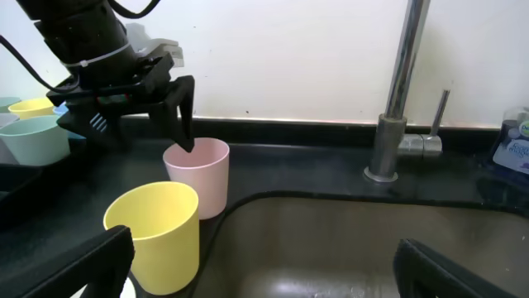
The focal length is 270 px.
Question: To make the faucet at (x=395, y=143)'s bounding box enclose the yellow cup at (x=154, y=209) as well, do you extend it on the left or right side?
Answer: Left.

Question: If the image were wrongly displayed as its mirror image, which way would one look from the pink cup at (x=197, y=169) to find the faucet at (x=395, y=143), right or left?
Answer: Left.

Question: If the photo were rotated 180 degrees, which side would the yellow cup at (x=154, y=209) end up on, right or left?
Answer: Right.

